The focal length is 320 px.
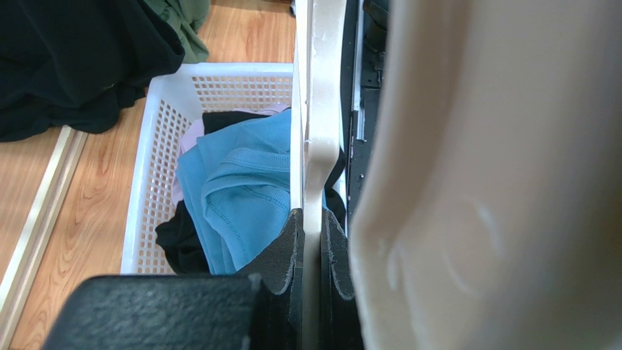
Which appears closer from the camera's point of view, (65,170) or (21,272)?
(21,272)

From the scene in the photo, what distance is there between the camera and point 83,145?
512 millimetres

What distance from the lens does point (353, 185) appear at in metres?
0.521

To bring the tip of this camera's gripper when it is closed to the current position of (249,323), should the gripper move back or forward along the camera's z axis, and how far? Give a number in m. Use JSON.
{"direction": "back", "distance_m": 0.119}

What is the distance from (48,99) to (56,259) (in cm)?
23.2

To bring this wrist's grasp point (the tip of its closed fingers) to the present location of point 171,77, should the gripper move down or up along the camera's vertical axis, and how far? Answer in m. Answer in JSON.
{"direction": "up", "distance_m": 0.162}

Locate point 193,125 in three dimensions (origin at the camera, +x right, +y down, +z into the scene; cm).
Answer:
(-18.3, -7.9, 47.2)

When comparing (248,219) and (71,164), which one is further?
(71,164)

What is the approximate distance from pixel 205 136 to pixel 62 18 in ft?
0.603

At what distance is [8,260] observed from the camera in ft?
1.494

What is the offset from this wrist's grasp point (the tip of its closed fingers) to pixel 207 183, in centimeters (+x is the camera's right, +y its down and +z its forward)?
(-12.1, -1.3, 20.6)

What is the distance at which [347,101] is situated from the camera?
56.8 cm

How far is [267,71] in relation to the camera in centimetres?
45.3

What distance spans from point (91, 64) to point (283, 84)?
24.7 cm

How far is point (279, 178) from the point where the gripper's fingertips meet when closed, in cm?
21.8

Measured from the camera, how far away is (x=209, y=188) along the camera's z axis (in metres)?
0.348

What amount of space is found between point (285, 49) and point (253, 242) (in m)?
0.402

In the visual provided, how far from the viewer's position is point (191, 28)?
20.58 inches

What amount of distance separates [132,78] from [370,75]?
396 mm

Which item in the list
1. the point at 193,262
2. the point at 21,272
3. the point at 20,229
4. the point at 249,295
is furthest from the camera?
the point at 20,229

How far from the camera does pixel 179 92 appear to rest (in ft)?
1.532

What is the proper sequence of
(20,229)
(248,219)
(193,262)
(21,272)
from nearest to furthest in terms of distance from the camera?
(248,219) → (193,262) → (21,272) → (20,229)

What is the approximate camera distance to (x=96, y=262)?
464 millimetres

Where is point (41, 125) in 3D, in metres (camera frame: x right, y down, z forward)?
(-0.404, -0.078, 0.459)

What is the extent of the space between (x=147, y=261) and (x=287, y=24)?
48.2 centimetres

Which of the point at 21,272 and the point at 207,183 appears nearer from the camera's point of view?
the point at 207,183

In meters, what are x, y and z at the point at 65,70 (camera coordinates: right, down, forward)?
(-0.300, -0.129, 0.374)
